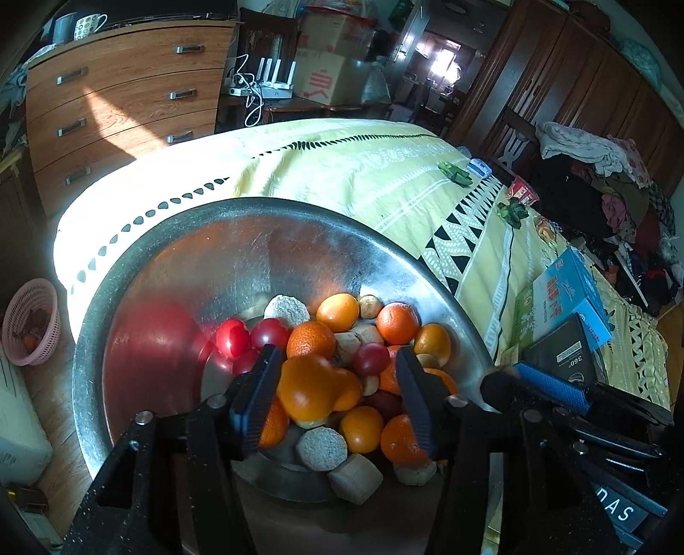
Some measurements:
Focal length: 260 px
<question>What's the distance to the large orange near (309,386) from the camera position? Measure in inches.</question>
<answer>Judging by eye, the large orange near (309,386) is 5.8 inches from the camera.</answer>
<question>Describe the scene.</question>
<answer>A large shiny bowl holding orange, red and pale round items sits in front of a black two-fingered gripper. Behind it is a pale yellow patterned cover with a few boxes and small items on it. The cluttered room also has a wooden chest of drawers, stacked cardboard boxes, a heap of clothes and a dark wooden wardrobe.</answer>
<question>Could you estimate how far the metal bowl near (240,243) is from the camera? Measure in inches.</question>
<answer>Measured from the camera, the metal bowl near (240,243) is 7.4 inches away.</answer>
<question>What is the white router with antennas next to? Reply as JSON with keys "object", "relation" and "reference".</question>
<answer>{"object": "white router", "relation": "next to", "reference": "cardboard boxes"}</answer>
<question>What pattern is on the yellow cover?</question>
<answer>black and white triangles and dark dashes</answer>
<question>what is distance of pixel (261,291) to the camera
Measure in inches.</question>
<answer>The camera sees pixel (261,291) at a depth of 8.8 inches.</answer>
